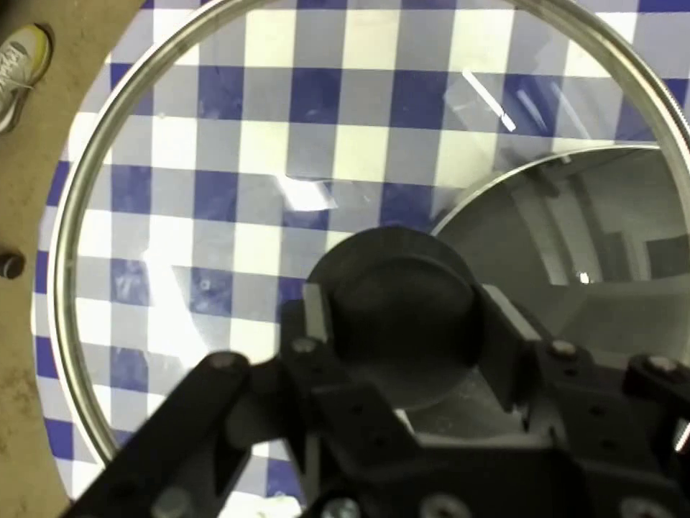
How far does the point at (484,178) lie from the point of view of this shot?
Roughly 41.8 centimetres from the viewpoint.
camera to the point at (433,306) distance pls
I'd estimate 15.5 centimetres.
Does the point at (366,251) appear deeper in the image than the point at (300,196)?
no
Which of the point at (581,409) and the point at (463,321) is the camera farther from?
The point at (463,321) is deeper.
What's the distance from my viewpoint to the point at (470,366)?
Approximately 16.0 centimetres.
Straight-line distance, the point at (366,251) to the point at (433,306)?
2.6 centimetres
